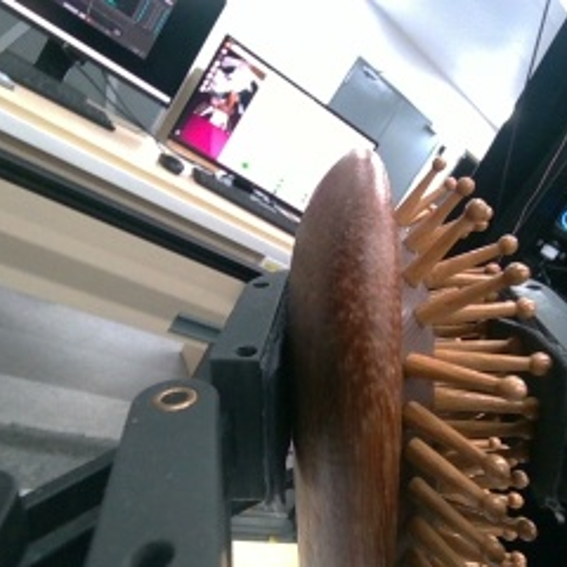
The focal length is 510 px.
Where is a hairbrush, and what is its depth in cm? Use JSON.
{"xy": [348, 390], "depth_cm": 7.5}
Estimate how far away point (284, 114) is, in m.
1.669
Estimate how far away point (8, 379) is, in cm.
144.1
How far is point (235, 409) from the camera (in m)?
0.079
